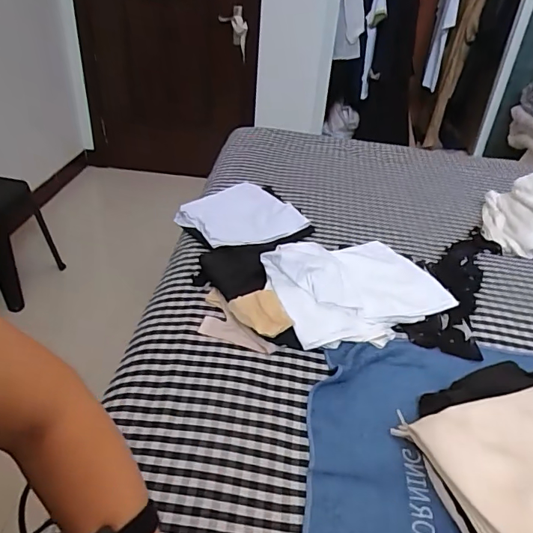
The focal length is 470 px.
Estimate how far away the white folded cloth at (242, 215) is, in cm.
118.3
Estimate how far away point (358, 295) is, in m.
0.89
